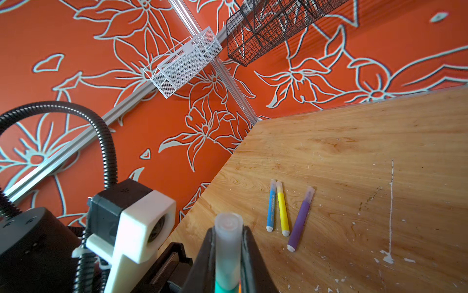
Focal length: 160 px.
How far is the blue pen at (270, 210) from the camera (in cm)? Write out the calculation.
True size ≈ 13.2 cm
Opposite edges: (269, 231), (274, 179)
Size in the image = √((274 − 269)² + (231 − 179)²) = 52 px
Depth = focal length × true size / size in the image = 160 × 13.2 / 52 = 40.6 cm
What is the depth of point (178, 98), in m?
0.69
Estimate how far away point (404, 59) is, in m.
0.38
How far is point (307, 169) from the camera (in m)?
0.42
